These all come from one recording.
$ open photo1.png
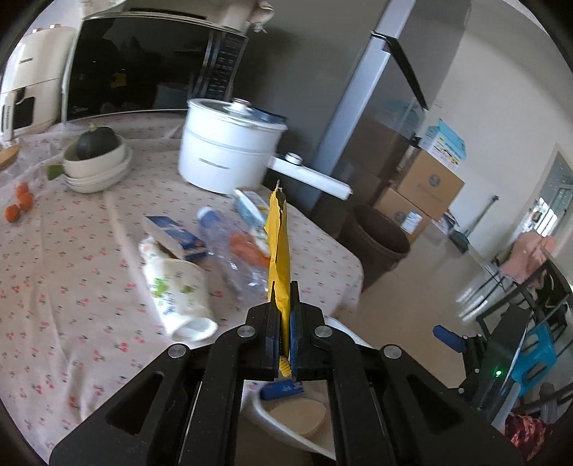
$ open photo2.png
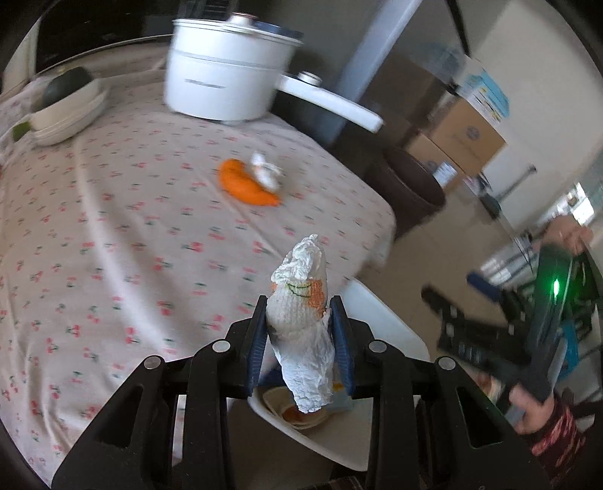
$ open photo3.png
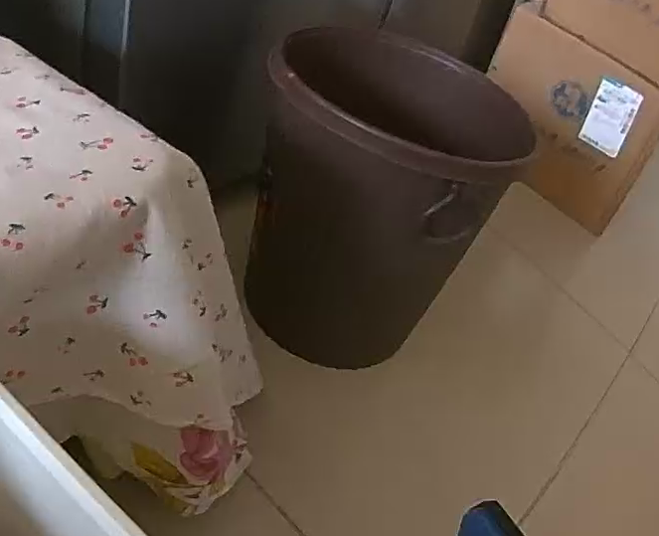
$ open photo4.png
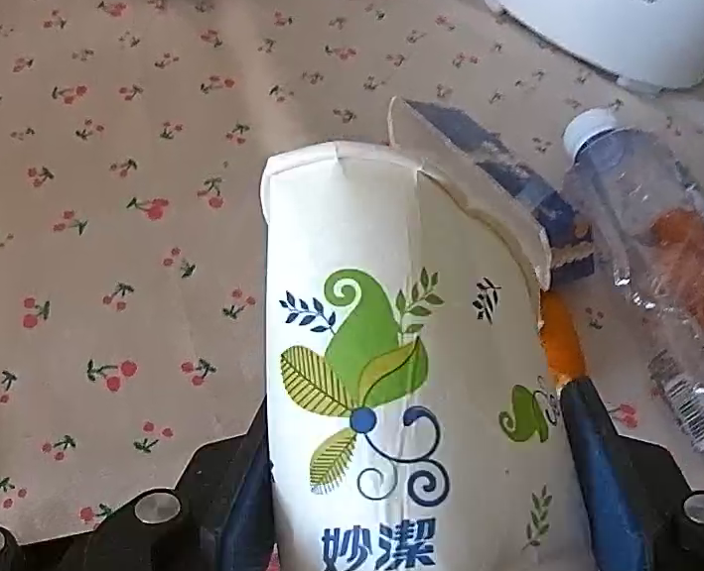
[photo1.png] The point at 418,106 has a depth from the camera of 767 mm.
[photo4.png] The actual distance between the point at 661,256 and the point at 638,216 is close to 23 mm.
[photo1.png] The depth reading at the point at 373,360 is 67 mm.
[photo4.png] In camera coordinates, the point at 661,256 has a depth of 271 mm.
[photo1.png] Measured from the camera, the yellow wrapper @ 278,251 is 103 mm away.
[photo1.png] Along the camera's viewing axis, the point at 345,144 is 534 mm out.
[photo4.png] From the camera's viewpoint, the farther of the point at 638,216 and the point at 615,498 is the point at 638,216.
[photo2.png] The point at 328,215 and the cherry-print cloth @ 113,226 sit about 256 mm from each other.
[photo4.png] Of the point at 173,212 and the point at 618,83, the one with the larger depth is the point at 618,83.
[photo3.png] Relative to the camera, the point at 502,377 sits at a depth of 725 mm.
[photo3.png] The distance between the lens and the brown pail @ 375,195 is 483 mm.
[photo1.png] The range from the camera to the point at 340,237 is 751 mm.
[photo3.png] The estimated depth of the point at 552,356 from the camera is 782 mm.
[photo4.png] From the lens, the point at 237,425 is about 207 mm away.
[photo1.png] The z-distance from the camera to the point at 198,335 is 214 mm.
